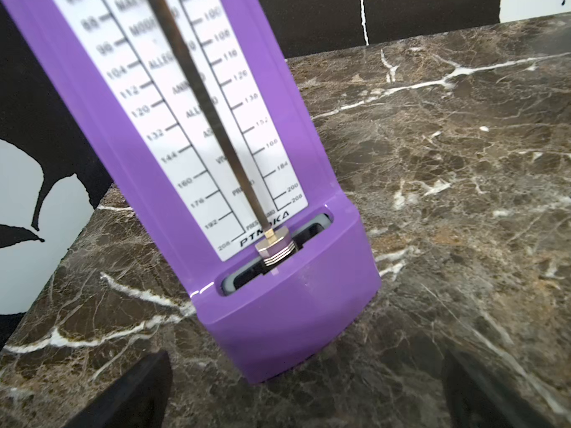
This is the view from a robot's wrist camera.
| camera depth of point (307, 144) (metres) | 0.11 |
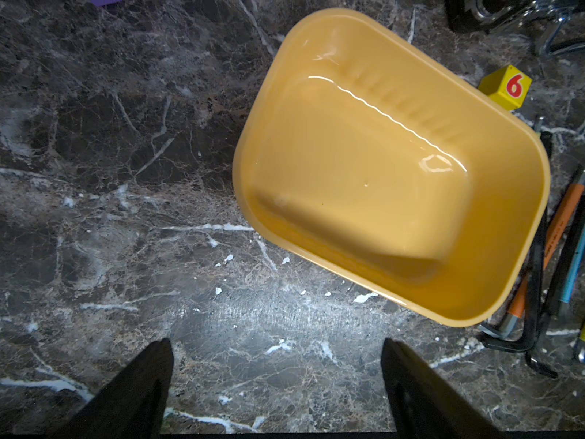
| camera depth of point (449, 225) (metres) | 0.26 |
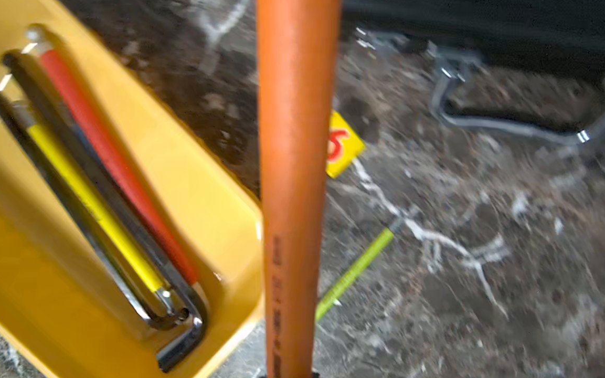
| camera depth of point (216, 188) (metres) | 0.25 |
